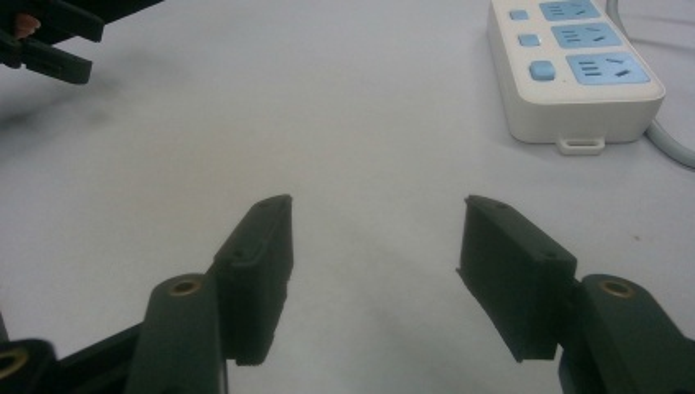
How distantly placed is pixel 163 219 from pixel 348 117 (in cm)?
13.7

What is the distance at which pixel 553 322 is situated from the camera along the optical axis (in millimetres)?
71

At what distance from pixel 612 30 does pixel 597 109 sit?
84 mm

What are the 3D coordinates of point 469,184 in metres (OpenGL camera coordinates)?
(0.067, 0.007, -0.193)

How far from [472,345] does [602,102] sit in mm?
141

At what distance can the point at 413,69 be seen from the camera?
28.4 cm

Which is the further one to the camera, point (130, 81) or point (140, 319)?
point (130, 81)

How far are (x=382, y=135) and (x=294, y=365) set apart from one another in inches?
5.81

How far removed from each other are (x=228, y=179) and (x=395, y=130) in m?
0.112

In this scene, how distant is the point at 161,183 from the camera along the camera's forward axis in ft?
0.762

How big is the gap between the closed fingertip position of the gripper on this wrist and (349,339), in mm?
62

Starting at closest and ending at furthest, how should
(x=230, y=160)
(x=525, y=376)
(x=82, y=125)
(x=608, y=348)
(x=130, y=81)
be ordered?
(x=608, y=348), (x=525, y=376), (x=230, y=160), (x=82, y=125), (x=130, y=81)

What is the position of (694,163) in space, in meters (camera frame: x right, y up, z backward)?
(0.174, 0.017, -0.177)

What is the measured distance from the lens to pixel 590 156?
19.4 centimetres

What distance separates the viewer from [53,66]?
28.4 cm

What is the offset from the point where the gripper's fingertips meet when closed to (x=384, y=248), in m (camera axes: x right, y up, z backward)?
(0.009, -0.019, -0.061)

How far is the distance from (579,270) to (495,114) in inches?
4.62

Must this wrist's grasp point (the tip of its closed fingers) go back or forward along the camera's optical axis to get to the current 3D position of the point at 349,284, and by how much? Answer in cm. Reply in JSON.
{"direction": "forward", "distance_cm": 5.0}

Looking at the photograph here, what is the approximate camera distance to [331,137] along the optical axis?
9.44 inches

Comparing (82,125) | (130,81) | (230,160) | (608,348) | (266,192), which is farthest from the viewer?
(130,81)

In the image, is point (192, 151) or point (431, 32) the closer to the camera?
point (192, 151)

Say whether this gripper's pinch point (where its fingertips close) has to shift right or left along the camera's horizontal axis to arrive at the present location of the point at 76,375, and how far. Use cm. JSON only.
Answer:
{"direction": "left", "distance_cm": 5.4}

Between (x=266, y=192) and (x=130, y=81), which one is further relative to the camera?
(x=130, y=81)

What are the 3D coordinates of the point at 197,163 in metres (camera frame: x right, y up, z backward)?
(-0.101, 0.023, -0.241)

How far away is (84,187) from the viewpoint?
24.1cm

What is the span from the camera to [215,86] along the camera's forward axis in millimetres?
314

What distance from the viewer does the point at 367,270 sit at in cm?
16.6
